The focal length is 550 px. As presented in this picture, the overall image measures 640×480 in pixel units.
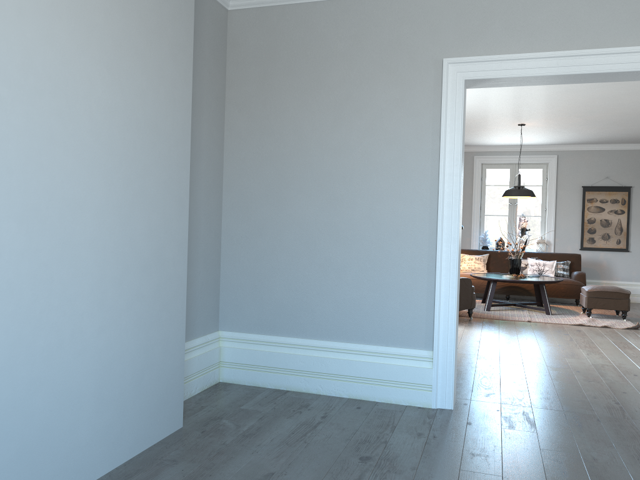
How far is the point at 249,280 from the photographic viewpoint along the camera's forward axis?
12.9ft

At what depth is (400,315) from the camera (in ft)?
11.8

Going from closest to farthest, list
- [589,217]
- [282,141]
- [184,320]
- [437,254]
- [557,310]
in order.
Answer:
[184,320]
[437,254]
[282,141]
[557,310]
[589,217]

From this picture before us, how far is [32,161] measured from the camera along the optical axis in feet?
6.57

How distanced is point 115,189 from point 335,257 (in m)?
1.67

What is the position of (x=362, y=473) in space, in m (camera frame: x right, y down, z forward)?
(0.20, 1.08, 2.53)

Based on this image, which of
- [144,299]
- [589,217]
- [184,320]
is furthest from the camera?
[589,217]

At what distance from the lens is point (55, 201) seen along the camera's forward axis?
6.94ft

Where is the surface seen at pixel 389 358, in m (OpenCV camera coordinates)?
(0.45, 0.79, 3.60)

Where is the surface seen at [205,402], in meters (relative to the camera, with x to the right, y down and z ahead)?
(-0.72, 1.04, 3.47)

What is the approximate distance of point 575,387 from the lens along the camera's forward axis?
4.08m

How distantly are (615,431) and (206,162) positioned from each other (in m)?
3.00

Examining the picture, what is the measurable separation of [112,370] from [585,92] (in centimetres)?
587

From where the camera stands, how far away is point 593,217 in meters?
9.76

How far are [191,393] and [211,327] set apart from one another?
0.49 metres

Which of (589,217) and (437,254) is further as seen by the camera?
(589,217)

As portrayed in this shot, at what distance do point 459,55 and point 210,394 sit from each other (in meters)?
2.70

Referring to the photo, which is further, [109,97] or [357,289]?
[357,289]

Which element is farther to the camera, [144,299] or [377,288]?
[377,288]

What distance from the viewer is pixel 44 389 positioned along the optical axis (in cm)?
209

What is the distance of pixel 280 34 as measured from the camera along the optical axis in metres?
3.84

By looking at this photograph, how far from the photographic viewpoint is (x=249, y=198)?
392 cm

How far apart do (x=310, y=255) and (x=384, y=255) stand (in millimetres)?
505
